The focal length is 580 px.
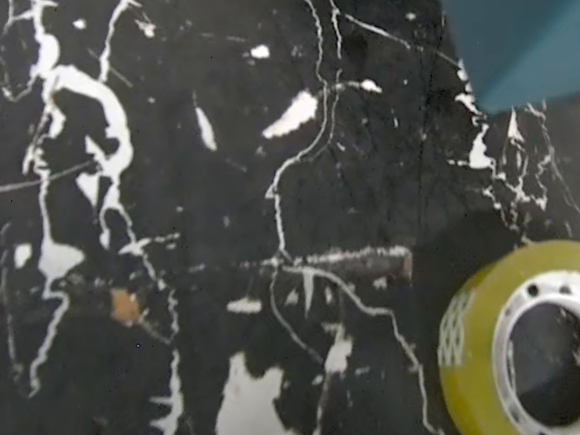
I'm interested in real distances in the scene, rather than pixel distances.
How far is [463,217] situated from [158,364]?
73 mm

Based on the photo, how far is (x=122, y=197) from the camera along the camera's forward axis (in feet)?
0.452

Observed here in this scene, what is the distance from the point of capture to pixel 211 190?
0.138m

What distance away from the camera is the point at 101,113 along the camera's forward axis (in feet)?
0.465

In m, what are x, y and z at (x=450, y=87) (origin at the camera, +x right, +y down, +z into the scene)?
(0.042, -0.032, 0.144)

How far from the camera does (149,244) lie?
0.136 meters

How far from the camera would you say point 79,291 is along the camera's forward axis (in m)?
0.134

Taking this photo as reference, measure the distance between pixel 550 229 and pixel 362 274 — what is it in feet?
0.159

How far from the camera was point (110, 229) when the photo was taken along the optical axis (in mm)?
136

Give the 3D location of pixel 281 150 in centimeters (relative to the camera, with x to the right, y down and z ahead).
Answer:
(-0.1, -1.5, 14.0)

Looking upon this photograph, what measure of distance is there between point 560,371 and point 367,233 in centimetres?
5.4

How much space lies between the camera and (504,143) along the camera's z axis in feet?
0.462

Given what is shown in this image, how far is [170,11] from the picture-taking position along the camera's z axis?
0.483 ft

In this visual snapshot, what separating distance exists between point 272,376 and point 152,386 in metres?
0.024

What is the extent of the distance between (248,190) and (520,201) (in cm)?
6.6

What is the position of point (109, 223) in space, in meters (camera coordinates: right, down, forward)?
(-0.037, 0.000, 0.137)

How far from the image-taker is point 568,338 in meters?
0.132

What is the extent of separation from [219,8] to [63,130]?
4.4 cm
